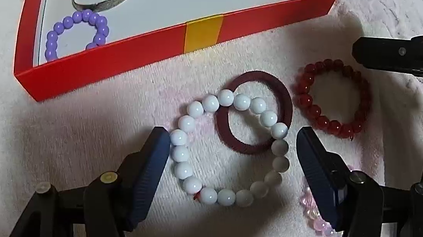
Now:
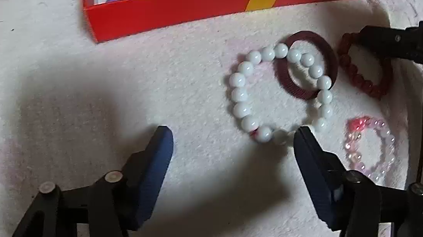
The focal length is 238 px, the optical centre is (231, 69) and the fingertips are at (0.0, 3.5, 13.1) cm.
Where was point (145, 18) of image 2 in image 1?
[77, 75]
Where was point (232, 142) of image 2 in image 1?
[177, 203]
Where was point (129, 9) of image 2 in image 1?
[59, 69]
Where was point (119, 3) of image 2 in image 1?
[46, 66]
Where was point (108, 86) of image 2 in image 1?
[49, 148]
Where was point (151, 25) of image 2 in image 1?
[85, 81]
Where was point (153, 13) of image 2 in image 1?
[84, 69]
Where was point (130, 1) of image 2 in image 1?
[57, 63]
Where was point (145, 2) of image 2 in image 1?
[73, 60]
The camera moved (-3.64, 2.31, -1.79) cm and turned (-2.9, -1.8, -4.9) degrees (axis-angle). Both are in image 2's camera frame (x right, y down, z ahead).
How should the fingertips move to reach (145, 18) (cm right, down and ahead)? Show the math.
Same point in image 1: (77, 75)
Lens distortion: too large to triangulate
Depth ≈ 14.4 cm
Right of the camera ≈ -5.6 cm
Down from the camera ≈ -3.3 cm
Offset = (right, down, depth) - fingertips = (-5.6, -3.3, 14.4) - (0.0, 3.5, 13.1) = (-5.6, -6.8, 1.3) cm
Between the fingers? no
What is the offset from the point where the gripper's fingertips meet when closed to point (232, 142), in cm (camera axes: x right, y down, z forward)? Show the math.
Same point in image 1: (177, 203)
Lens distortion: too large to triangulate
Depth ≈ 12.7 cm
Right of the camera = (x - centre x) · depth / focal length = (232 - 231) · 12.7 / 238 = 0.1 cm
Down from the camera = (y - centre y) · depth / focal length = (142 - 69) · 12.7 / 238 = 3.9 cm
Offset = (right, down, depth) - fingertips = (0.1, 3.9, 12.7) - (0.0, 3.5, 13.1) = (0.1, 0.4, -0.4) cm
Between the fingers? yes
